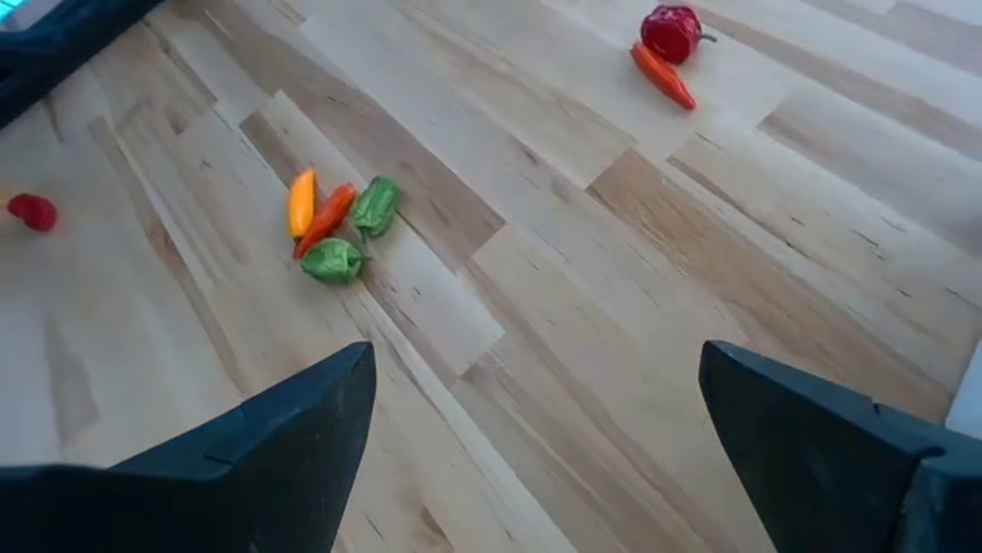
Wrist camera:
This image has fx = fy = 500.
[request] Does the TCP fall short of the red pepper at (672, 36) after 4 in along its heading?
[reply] yes
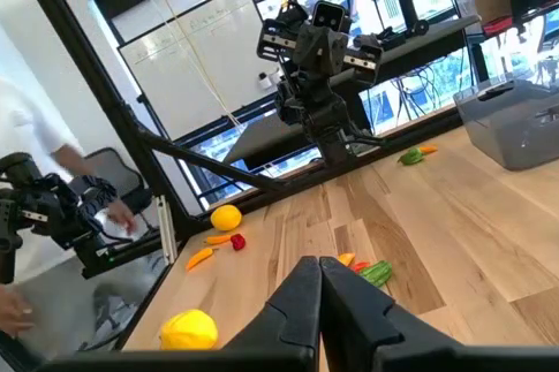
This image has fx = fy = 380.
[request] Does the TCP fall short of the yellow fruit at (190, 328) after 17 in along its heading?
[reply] no
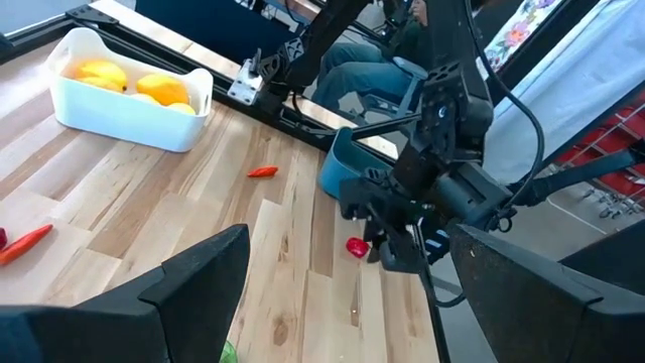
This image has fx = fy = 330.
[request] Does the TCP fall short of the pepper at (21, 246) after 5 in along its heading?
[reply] yes
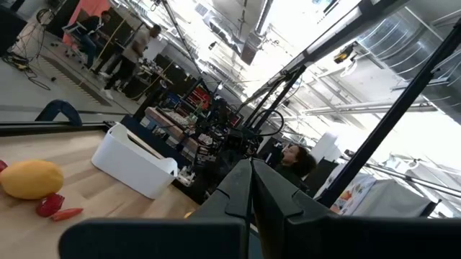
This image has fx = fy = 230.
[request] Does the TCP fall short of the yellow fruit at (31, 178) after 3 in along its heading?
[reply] yes
